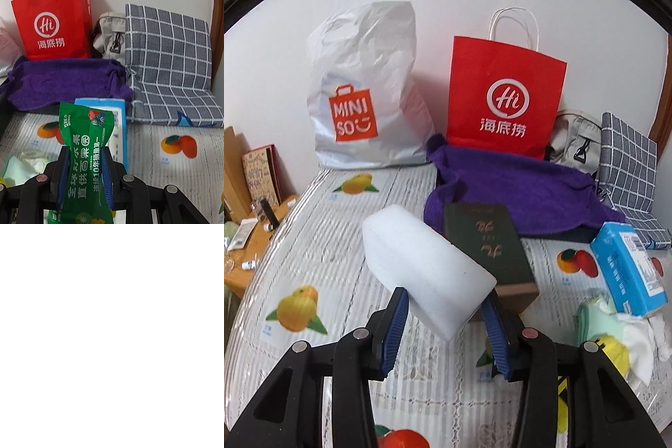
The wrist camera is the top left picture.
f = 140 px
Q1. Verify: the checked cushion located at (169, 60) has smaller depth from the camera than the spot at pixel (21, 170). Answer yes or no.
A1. no

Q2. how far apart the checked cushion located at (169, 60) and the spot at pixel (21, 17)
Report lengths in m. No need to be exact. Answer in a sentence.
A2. Measured point to point, the checked cushion located at (169, 60) and the spot at pixel (21, 17) are 0.46 m apart.

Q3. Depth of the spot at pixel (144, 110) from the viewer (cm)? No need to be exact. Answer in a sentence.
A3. Looking through the camera, the spot at pixel (144, 110) is about 29 cm away.

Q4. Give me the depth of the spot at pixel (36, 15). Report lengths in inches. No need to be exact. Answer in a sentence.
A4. The spot at pixel (36, 15) is at a depth of 13 in.

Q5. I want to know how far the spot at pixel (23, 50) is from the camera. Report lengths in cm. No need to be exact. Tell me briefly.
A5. The depth of the spot at pixel (23, 50) is 43 cm.

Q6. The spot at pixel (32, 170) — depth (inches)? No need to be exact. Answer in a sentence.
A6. The estimated depth of the spot at pixel (32, 170) from the camera is 7 in.

